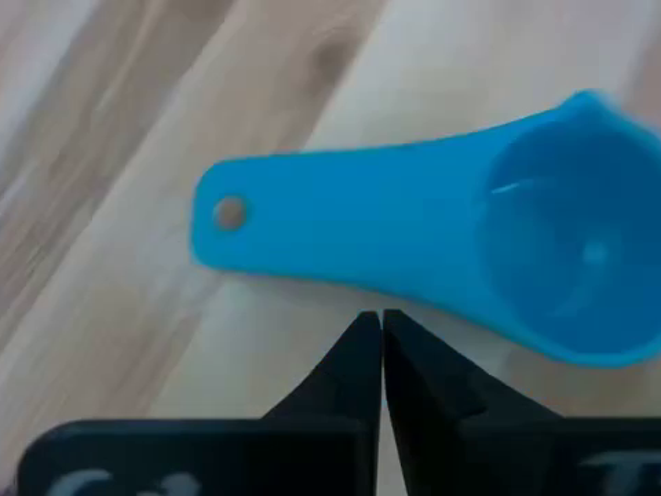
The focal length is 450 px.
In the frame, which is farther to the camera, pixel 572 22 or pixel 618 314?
pixel 572 22

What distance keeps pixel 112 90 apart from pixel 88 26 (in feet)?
0.076

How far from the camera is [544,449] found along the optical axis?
37 mm

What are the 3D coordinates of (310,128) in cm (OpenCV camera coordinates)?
(-0.6, -3.8, 14.4)

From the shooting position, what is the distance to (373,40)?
150 mm

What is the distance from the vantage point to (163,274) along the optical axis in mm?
134

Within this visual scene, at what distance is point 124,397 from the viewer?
0.127 meters

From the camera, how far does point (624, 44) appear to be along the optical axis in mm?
157

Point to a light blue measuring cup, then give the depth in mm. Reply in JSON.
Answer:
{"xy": [541, 234], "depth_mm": 136}

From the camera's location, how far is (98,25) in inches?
5.67

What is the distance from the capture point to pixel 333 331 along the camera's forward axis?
0.442 feet

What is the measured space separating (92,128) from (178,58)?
3.5 cm

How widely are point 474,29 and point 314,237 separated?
95mm

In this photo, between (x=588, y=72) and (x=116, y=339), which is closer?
(x=116, y=339)

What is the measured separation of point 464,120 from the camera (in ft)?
0.487

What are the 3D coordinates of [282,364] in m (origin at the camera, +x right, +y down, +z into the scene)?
(-0.014, 0.034, 0.132)

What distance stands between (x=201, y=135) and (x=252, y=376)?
2.99 inches

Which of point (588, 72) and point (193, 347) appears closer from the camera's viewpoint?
point (193, 347)
